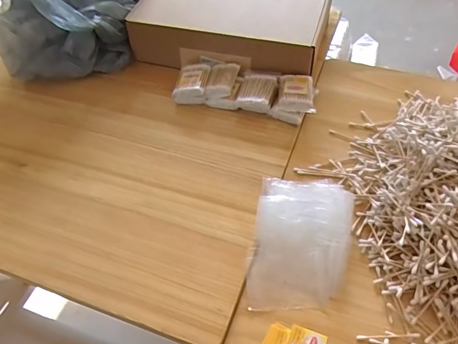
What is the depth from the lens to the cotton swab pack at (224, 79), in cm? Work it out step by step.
Opposite edges: (227, 63), (215, 99)
True size across the line of sight ≈ 6.9 cm
Size in pixels = √((227 − 215)² + (99 − 63)²) = 38 px
Focal length ≈ 400 px
Distance from the camera = focal length × true size ÷ size in pixels = 400 × 6.9 ÷ 38 = 72.6 cm
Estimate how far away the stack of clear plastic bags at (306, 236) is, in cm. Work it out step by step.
Opposite edges: (297, 181), (297, 308)
True size across the line of sight ≈ 17.2 cm
Size in pixels = 308 − 181 = 127 px
Distance from the camera = focal length × true size ÷ size in pixels = 400 × 17.2 ÷ 127 = 54.2 cm
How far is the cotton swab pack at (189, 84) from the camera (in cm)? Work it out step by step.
Opposite edges: (192, 64), (192, 104)
True size across the line of sight ≈ 7.2 cm
Size in pixels = 104 − 64 = 40 px
Distance from the camera = focal length × true size ÷ size in pixels = 400 × 7.2 ÷ 40 = 72.0 cm
